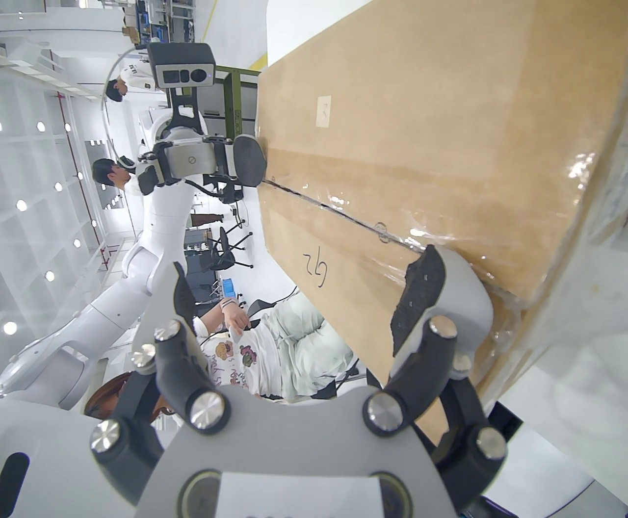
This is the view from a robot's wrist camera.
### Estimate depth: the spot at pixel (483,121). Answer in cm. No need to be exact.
Depth: 8 cm.

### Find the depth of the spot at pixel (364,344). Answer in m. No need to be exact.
That's 0.18 m.

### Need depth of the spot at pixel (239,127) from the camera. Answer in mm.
The camera is 1679 mm from the spot at pixel (239,127).

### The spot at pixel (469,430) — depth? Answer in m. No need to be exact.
About 0.06 m.

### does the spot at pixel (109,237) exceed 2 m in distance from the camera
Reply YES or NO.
YES

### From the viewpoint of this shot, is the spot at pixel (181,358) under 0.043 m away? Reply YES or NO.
NO

